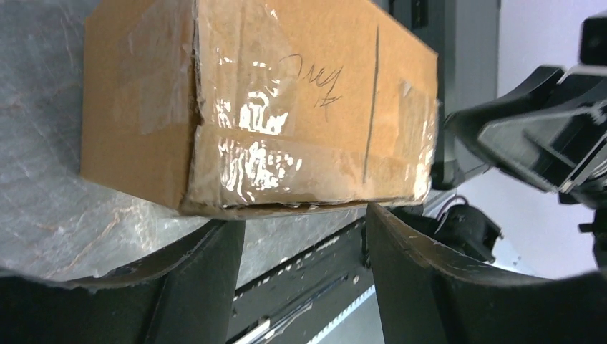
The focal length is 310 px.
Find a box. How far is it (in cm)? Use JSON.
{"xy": [260, 110], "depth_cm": 11.2}
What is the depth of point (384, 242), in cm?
11.0
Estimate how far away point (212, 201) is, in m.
0.10
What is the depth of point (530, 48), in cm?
59.0
